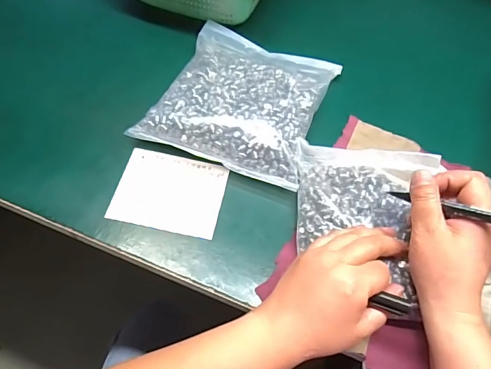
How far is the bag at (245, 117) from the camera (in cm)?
46.1
